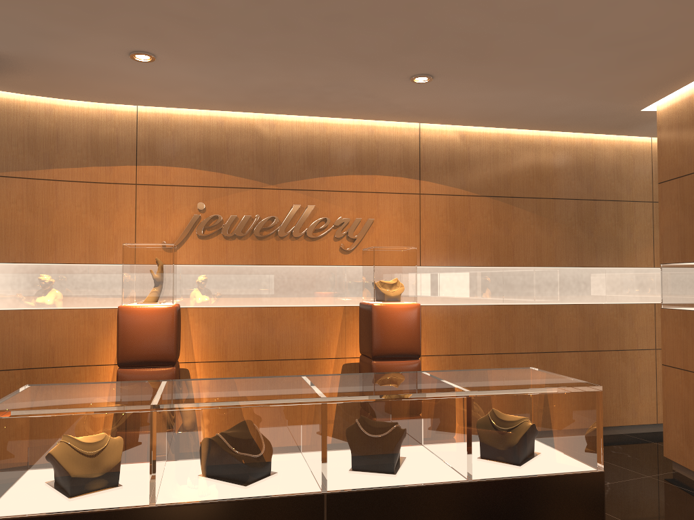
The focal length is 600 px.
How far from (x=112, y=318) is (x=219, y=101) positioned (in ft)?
7.24

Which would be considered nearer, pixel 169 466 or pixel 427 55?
pixel 169 466

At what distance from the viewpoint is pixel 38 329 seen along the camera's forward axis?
527cm

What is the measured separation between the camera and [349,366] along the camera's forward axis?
5.97 m

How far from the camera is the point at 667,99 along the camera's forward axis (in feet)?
17.8

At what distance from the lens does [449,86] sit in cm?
498

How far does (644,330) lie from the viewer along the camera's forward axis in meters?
6.73

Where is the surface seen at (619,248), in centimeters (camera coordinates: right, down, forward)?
(304, -12, 670)

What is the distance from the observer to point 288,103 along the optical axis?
5473 millimetres

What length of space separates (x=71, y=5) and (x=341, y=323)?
3599mm

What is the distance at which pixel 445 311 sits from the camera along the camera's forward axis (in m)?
6.22

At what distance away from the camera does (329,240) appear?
5.97 metres

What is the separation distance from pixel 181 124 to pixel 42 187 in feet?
4.46

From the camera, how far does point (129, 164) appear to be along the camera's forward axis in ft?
18.3

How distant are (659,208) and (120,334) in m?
4.85

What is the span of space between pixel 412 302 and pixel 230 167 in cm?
218

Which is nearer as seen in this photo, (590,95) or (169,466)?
(169,466)

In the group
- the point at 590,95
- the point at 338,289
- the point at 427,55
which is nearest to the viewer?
the point at 427,55

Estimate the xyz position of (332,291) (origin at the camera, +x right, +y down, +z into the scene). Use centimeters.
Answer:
(-14, 31, 597)

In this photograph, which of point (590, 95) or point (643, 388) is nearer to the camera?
point (590, 95)

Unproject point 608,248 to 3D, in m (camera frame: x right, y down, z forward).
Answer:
(2.91, -0.12, 6.67)

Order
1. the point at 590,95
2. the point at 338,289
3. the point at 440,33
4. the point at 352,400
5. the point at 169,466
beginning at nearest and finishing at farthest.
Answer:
the point at 169,466 < the point at 352,400 < the point at 440,33 < the point at 590,95 < the point at 338,289

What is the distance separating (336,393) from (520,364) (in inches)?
172
